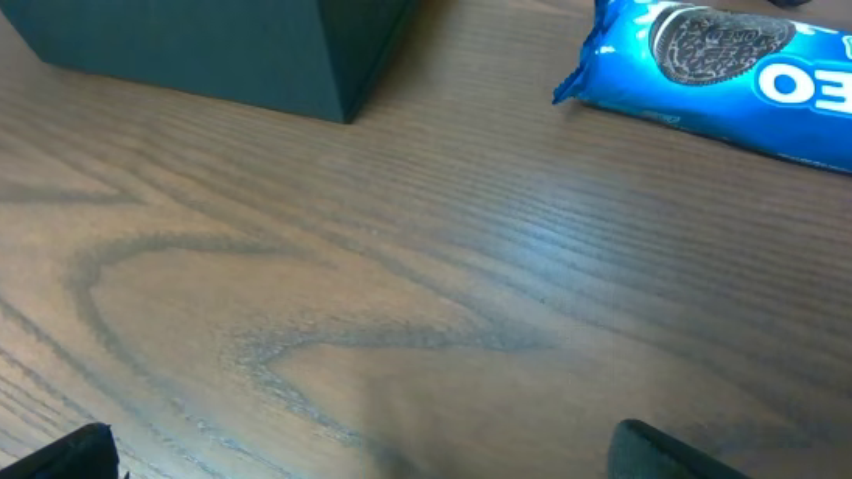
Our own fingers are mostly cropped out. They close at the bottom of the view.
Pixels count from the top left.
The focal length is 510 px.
Project the fingertip-to-Oreo packet vector onto the approach axis: how long is it?
Roughly 12.8 cm.
In the image from the wrist camera, what shift lines the gripper up on the Oreo packet?
14.2 cm right, 6.2 cm up.
